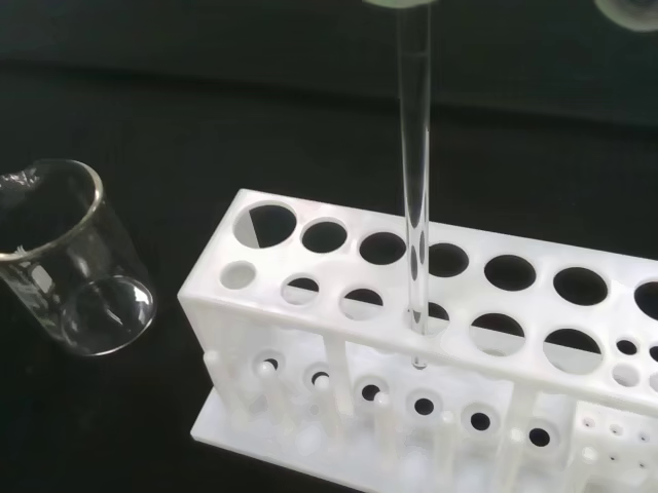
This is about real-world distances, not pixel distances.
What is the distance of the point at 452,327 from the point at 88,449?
20.8 cm

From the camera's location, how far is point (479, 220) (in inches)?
16.21

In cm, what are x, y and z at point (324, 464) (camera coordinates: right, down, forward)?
(-0.4, 10.8, 31.4)

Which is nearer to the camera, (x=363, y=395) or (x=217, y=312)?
(x=217, y=312)

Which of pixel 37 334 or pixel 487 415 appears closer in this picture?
pixel 487 415

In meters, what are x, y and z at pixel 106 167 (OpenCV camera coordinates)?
(-0.172, -0.061, 0.481)

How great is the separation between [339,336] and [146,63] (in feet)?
1.324

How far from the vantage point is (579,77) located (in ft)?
1.630

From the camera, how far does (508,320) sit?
36.3cm

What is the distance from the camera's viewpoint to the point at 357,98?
1.663 ft

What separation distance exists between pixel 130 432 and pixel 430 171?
258 mm

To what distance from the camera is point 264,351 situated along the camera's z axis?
35.8 centimetres

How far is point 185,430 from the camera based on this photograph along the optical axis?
33.6 cm

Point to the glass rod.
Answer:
(414, 194)

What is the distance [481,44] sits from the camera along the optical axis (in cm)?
53.8

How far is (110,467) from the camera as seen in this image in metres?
0.328

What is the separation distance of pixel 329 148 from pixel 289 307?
0.224 metres

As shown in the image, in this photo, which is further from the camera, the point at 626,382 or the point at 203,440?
the point at 203,440
